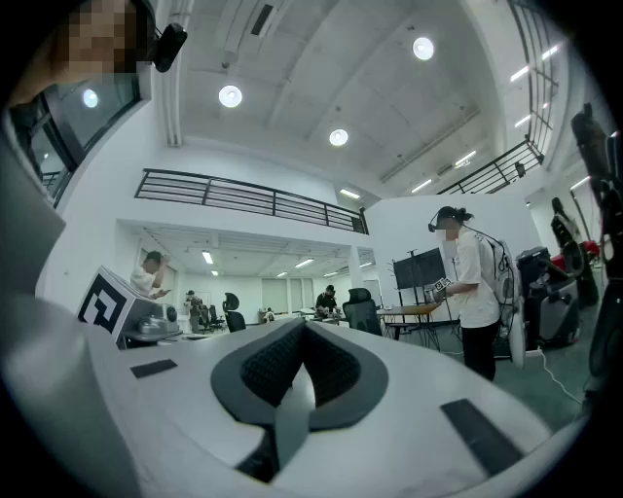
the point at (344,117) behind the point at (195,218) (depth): 0.63 metres
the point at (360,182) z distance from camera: 4.51 metres
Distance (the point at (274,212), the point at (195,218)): 1.65 metres
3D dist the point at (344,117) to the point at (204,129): 3.68 metres
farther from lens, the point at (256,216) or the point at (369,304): the point at (256,216)
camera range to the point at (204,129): 2.81 metres
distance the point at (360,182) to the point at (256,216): 3.58 metres
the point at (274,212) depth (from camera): 3.23 metres
